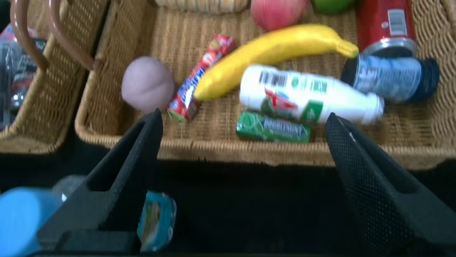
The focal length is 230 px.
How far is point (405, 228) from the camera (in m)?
0.071
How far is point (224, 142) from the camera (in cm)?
22.0
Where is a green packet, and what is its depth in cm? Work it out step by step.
Pixel: (274, 126)
Endpoints: (237, 123), (310, 135)
Apparent size = sqrt((310 - 237)^2 + (135 - 123)^2) = 74 px
Real size: about 8.2 cm
Depth = focal length * real size / apparent size = 230 * 8.2 / 74 = 25.5 cm
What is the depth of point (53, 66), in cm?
29.5
